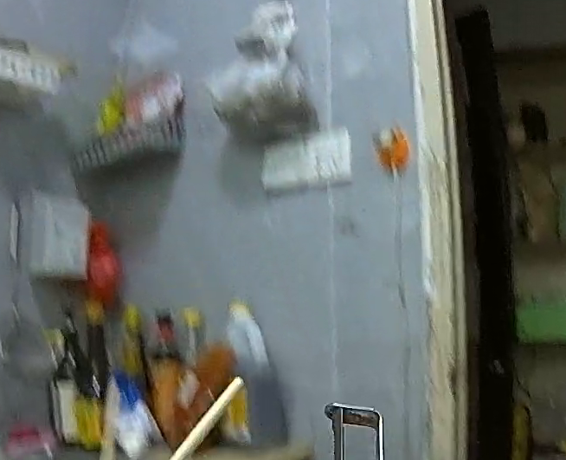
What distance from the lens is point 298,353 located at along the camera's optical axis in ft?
2.980

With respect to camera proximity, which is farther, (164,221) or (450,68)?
(164,221)

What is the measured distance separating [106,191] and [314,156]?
0.555 metres

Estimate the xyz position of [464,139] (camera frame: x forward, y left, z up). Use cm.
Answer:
(98.0, -33.9, 18.7)

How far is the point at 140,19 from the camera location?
4.247ft

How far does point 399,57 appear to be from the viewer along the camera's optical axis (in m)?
0.904

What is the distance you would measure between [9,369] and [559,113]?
209.8cm

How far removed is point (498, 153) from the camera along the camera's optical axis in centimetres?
164.5

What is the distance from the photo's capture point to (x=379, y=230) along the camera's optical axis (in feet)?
2.851

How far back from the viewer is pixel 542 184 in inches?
76.21

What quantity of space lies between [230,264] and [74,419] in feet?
1.352

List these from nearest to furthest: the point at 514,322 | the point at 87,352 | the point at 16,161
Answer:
the point at 87,352 < the point at 16,161 < the point at 514,322

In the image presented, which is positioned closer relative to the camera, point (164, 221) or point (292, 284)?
point (292, 284)

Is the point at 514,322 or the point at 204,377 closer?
the point at 204,377

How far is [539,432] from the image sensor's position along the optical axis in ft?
5.687

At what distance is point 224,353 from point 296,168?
348 millimetres

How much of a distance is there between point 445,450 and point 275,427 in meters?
0.288

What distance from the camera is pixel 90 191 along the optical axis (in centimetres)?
119.2

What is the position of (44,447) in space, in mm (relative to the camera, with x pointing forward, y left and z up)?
(882, 467, -380)

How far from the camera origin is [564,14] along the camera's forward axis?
185.7 cm

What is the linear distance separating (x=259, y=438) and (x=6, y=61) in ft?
2.758

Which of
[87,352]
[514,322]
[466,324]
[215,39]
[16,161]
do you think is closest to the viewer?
[466,324]

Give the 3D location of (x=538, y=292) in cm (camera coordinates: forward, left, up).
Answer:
(190.2, -99.2, -20.9)
